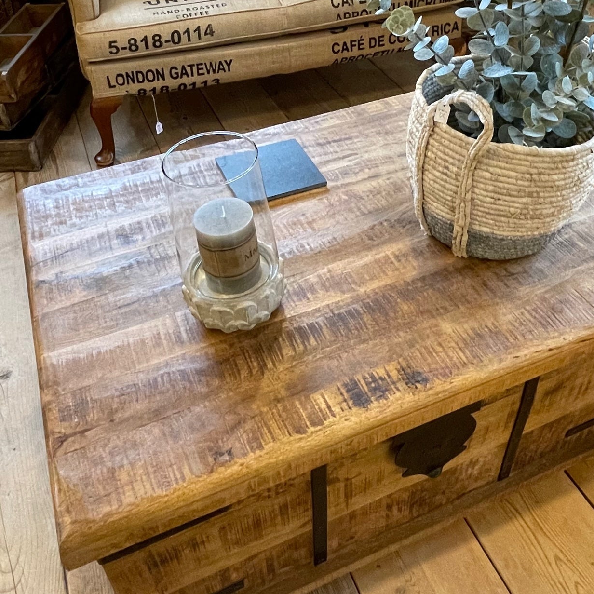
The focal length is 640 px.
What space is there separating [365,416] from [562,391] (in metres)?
0.38

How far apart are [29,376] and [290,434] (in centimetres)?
85

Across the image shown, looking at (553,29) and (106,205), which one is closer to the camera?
(553,29)

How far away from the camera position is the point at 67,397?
0.76m

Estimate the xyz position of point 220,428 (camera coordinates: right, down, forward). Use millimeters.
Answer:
(-85, 146, 714)

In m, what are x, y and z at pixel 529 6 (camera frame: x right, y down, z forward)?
(0.27, -0.34, 0.76)

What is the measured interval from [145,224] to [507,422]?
618 millimetres

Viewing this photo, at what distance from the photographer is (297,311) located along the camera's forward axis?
0.85m

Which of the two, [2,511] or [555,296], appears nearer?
[555,296]

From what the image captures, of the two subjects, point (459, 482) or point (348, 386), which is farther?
point (459, 482)

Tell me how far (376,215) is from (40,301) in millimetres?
504

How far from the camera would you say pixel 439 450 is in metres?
0.87

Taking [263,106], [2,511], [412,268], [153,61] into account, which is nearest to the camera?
[412,268]

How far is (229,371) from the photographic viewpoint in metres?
0.77

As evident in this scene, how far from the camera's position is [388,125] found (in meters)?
1.18

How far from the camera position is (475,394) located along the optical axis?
29.9 inches

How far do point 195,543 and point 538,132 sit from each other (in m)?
0.65

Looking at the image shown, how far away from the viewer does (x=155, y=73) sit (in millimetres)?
1801

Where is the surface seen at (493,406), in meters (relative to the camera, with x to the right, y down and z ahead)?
(0.27, 0.15, 0.88)

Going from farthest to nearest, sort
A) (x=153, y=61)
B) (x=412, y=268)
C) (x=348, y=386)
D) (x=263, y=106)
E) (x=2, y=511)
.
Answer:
1. (x=263, y=106)
2. (x=153, y=61)
3. (x=2, y=511)
4. (x=412, y=268)
5. (x=348, y=386)

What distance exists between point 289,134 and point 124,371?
597 mm

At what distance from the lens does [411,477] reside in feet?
3.03

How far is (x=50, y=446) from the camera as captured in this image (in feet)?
2.34
